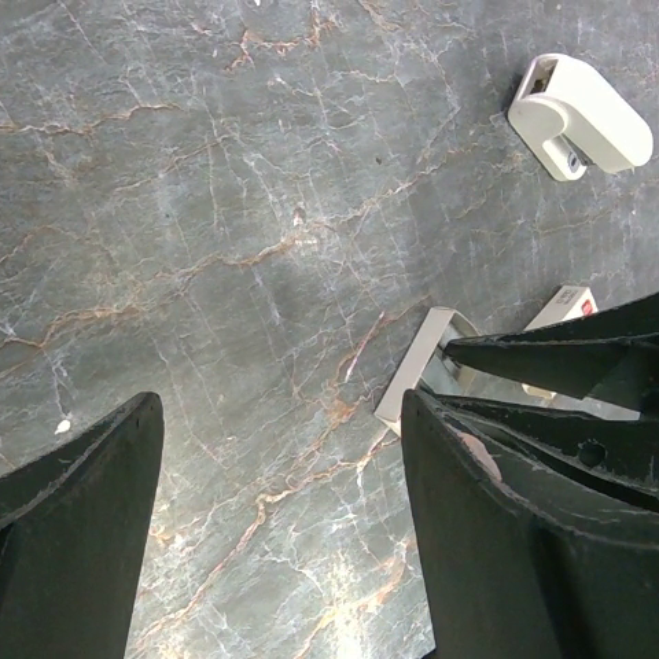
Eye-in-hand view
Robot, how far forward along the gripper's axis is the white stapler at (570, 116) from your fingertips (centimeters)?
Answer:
In the gripper's forward direction, the gap from the tips to the white stapler at (570, 116) measures 15.5 cm.
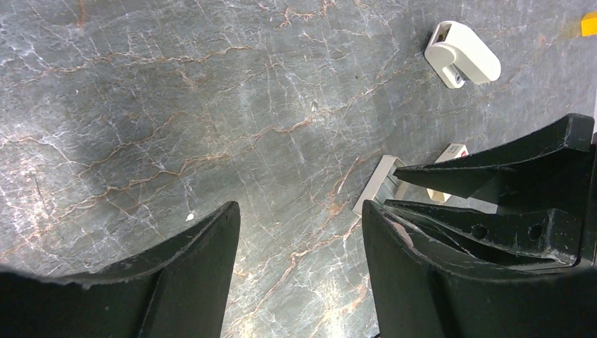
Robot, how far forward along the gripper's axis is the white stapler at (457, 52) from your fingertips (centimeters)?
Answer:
In the gripper's forward direction, the gap from the tips to the white stapler at (457, 52) measures 15.1 cm.
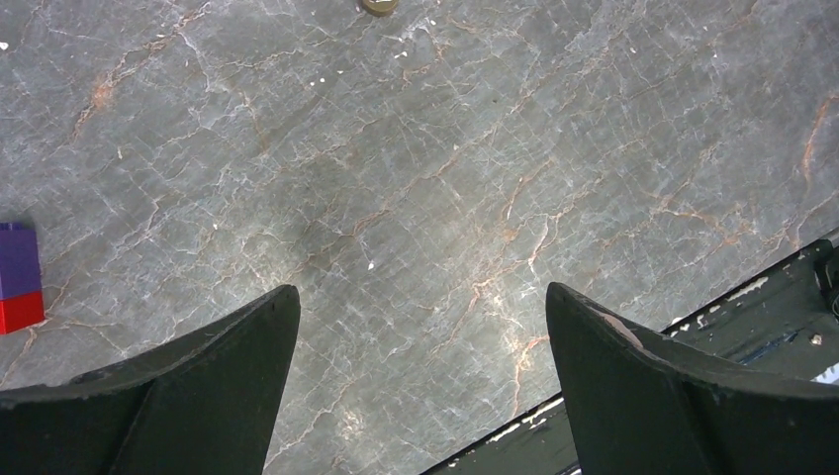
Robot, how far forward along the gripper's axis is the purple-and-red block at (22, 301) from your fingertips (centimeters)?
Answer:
In the gripper's forward direction, the gap from the tips to the purple-and-red block at (22, 301) measures 4.9 cm.
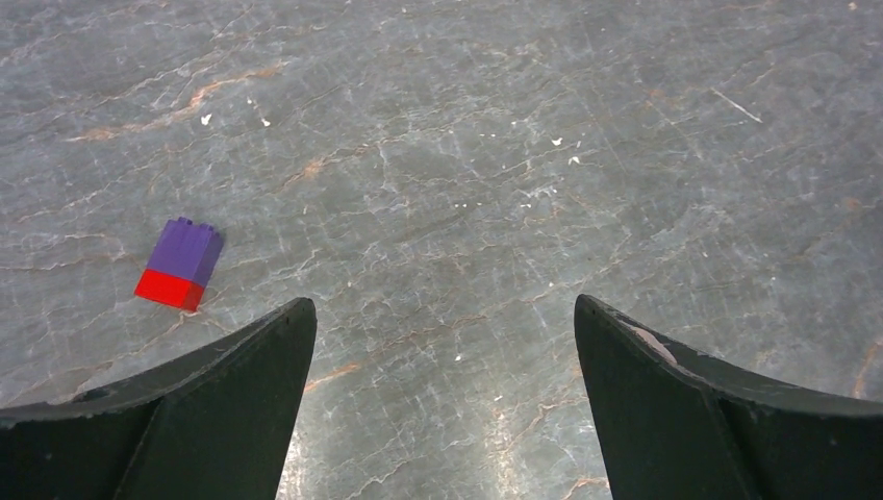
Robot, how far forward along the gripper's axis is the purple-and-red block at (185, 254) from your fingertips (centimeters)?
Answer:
In the gripper's forward direction, the gap from the tips to the purple-and-red block at (185, 254) measures 11.8 cm.
